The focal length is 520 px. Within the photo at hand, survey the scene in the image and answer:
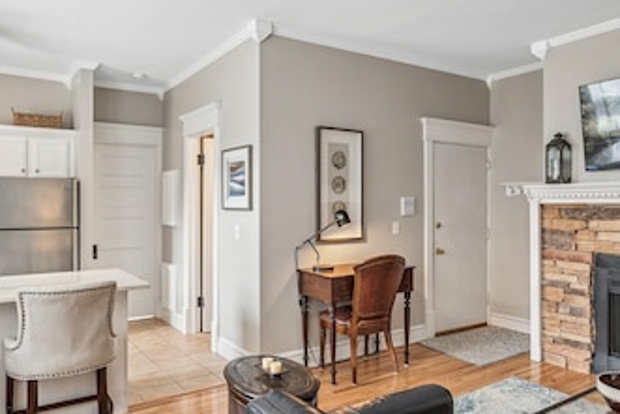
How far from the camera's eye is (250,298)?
161 inches

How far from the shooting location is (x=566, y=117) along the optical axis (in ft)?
13.5

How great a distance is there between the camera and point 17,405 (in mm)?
2908

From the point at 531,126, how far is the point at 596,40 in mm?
1259

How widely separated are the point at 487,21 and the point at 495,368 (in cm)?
271

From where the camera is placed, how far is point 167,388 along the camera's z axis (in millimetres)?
3704

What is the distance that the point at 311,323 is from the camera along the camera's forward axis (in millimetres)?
4280

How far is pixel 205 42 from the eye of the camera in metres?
4.35

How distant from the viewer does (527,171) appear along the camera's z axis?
16.8 feet

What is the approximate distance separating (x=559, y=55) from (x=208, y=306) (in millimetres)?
3931

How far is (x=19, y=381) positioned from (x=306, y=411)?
2.25 meters

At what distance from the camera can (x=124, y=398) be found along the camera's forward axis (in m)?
3.24

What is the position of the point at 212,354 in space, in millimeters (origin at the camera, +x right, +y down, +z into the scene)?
(-835, 1277, 4466)

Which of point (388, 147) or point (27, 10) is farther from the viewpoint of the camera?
point (388, 147)

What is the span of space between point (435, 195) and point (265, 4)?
7.98 feet

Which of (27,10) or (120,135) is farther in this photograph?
(120,135)

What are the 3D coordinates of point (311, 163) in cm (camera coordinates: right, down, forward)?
(2, -35, 421)

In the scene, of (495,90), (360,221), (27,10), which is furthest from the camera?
(495,90)

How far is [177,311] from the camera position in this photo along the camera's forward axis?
5.45 meters

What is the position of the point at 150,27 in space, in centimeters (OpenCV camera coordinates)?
(-122, -138, 398)

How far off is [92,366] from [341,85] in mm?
2870

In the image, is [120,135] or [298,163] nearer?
[298,163]

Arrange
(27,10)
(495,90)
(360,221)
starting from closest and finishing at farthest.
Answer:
(27,10) < (360,221) < (495,90)
